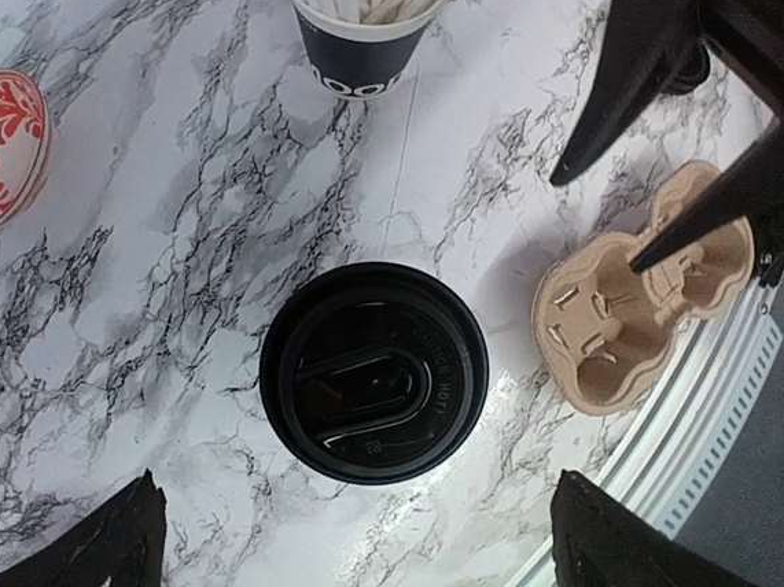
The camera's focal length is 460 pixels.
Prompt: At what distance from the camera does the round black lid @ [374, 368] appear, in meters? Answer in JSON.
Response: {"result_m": 0.162}

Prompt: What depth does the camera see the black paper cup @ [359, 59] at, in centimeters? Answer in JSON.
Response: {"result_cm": 23.2}

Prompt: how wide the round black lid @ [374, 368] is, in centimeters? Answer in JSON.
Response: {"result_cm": 8.5}

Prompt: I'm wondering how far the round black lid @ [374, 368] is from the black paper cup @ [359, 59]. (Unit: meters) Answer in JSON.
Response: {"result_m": 0.163}

